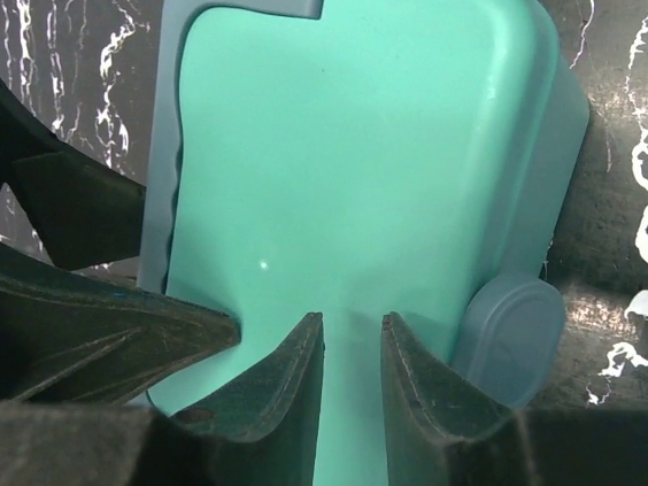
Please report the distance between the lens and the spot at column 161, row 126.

21.1 centimeters

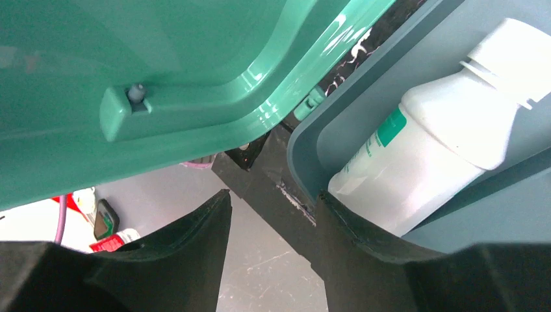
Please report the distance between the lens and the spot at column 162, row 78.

11.0 centimeters

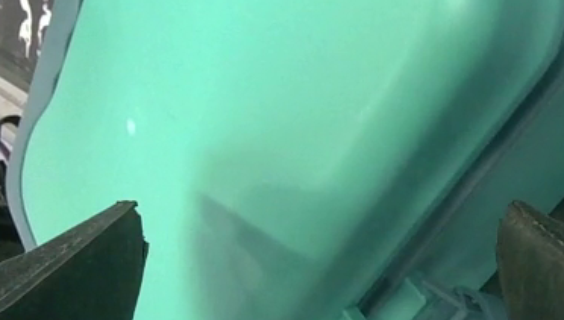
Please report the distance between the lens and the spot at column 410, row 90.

12.3 centimeters

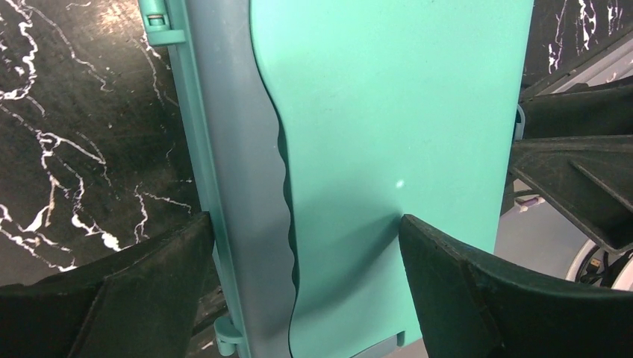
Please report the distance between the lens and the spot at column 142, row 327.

8.5 centimeters

